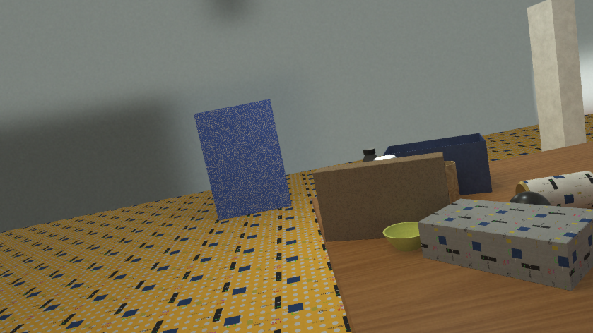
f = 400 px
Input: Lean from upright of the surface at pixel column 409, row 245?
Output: 34°
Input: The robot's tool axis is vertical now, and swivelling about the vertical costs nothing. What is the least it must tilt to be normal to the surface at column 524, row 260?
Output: 90°
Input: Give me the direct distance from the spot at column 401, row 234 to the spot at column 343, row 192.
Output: 133mm
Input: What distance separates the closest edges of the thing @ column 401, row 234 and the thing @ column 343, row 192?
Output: 5mm
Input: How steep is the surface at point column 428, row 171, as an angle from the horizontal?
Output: 90°
